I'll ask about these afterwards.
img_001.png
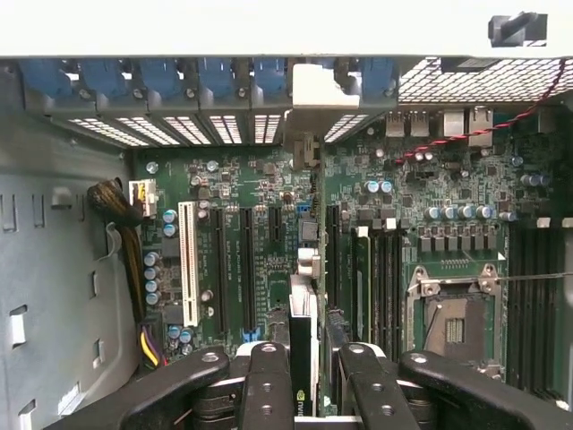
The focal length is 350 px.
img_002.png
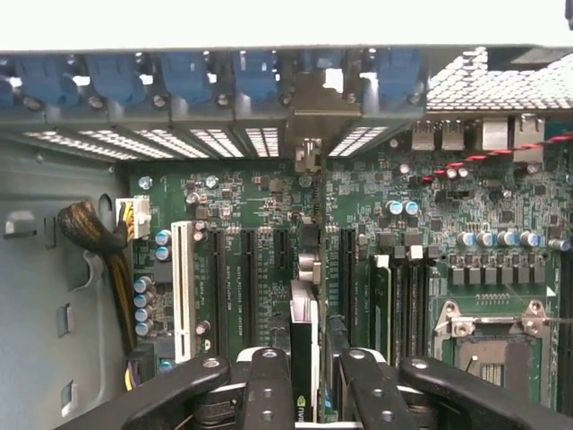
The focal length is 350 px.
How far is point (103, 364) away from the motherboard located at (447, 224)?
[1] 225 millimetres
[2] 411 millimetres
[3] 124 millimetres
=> 1
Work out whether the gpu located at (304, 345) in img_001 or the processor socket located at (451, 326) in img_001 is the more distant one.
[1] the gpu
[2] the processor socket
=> 2
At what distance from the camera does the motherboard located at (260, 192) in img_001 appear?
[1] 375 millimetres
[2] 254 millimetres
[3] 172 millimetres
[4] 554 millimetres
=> 2
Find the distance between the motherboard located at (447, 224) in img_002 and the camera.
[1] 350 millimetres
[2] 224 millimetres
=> 2
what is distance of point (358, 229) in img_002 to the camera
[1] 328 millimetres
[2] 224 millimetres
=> 2
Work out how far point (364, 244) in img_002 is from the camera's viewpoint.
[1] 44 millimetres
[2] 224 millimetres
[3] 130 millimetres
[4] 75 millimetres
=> 2
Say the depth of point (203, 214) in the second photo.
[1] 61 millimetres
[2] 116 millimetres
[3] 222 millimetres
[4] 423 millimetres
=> 3
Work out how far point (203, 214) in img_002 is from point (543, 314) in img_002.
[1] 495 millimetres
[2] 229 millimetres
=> 2
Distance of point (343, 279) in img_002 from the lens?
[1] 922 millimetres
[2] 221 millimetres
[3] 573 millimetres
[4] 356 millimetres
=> 2
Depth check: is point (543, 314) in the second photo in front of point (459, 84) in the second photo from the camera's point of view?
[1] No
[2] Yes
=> 1
